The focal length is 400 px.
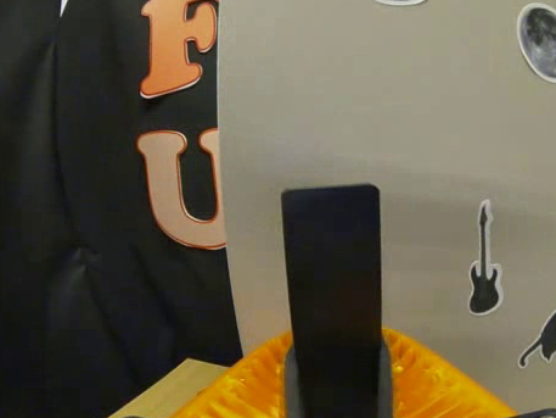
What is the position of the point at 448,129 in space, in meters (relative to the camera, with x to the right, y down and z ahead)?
(0.066, -0.034, 0.135)

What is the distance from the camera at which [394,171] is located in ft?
0.46

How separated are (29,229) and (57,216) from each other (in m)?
0.09

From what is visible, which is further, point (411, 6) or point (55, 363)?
point (55, 363)

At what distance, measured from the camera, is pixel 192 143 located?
0.79 meters

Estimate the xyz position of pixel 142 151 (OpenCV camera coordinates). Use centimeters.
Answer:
(-31.7, -13.9, 84.1)

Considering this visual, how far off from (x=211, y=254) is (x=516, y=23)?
768 millimetres

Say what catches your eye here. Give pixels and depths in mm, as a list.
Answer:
- stickered door [455,106]: 133 mm
- black door handle [331,315]: 122 mm

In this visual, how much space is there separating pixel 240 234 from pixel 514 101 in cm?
12.6

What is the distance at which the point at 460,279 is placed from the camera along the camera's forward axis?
147 mm

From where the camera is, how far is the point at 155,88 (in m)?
0.83

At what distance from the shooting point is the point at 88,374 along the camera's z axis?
0.76m

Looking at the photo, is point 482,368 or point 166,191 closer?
point 482,368

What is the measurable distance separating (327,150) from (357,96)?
2.6 centimetres

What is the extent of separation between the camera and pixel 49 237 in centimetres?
78.1

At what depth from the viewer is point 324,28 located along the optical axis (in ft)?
0.44

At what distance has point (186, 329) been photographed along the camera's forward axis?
2.897 ft

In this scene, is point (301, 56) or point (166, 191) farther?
point (166, 191)
